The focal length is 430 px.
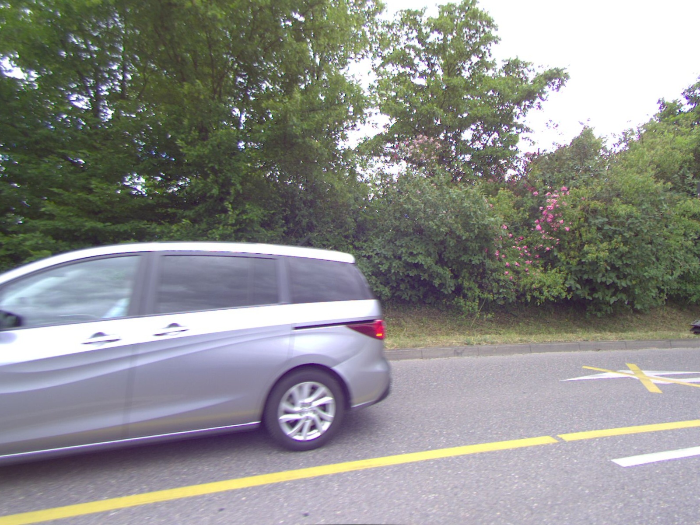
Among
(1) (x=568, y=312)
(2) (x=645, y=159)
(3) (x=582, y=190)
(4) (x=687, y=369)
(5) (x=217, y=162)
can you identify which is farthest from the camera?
(1) (x=568, y=312)

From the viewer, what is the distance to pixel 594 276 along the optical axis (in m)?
8.83

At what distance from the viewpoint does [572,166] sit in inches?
428

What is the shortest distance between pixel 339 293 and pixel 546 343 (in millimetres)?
5148

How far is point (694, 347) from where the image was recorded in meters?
7.69

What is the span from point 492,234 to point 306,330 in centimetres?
662

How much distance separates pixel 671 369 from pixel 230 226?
732 cm

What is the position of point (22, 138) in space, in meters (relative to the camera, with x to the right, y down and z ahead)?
(-6.55, -2.38, 8.75)

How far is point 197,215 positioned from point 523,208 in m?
7.00

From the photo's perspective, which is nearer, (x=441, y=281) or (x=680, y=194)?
(x=441, y=281)

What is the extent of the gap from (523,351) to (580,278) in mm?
3245

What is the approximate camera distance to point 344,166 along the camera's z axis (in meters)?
8.48

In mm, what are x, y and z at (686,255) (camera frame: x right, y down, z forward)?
(7468, -140, 9422)

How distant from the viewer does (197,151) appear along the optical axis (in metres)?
6.93

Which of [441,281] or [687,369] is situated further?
[441,281]

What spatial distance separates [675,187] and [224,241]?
1069 cm

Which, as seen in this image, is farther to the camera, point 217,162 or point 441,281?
point 441,281

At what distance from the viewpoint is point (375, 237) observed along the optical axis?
1068 cm

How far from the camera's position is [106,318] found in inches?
111

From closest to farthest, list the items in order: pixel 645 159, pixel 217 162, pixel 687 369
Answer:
pixel 687 369, pixel 217 162, pixel 645 159

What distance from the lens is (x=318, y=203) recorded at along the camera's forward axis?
959 cm

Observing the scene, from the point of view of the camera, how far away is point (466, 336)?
766 centimetres

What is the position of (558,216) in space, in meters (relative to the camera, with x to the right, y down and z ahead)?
(4.36, -0.91, 8.91)
